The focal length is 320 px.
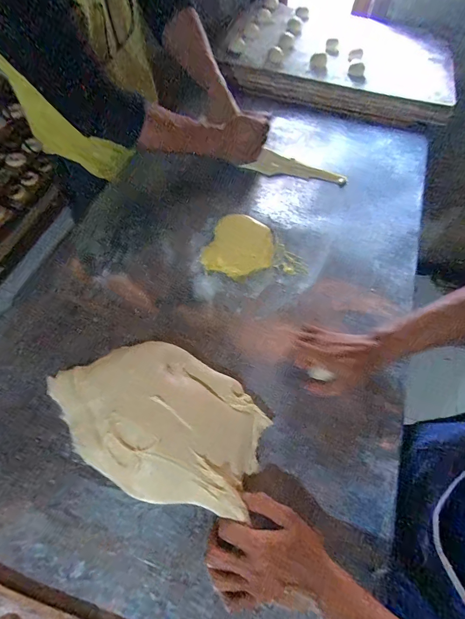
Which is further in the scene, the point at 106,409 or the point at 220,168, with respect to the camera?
the point at 220,168

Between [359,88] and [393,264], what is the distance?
1.957 feet

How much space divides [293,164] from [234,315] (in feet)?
1.339

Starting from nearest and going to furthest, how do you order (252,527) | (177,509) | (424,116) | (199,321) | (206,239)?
(252,527) < (177,509) < (199,321) < (206,239) < (424,116)

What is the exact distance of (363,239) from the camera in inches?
24.57

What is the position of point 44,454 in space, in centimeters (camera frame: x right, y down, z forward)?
(-24.7, 19.2, 42.7)

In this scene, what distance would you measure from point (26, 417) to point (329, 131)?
886 mm

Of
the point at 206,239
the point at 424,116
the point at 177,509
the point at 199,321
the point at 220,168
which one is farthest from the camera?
the point at 424,116

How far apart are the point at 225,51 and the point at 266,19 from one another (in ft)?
0.855

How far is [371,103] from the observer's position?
89.0 centimetres

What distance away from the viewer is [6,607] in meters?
0.341

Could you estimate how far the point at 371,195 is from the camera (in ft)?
2.297

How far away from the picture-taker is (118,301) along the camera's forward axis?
0.544 meters

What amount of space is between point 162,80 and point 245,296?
20.86 inches

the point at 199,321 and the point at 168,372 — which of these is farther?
the point at 199,321

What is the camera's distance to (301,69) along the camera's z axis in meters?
0.902

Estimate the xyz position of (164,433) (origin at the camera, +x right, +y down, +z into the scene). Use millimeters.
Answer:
(-82, 149, 391)

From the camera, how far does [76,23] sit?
55.4cm

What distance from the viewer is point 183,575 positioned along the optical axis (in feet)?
1.222

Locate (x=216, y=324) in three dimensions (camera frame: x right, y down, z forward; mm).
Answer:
(-26, 24, 532)

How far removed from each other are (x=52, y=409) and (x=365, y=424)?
438 mm

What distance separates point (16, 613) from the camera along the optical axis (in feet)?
1.114
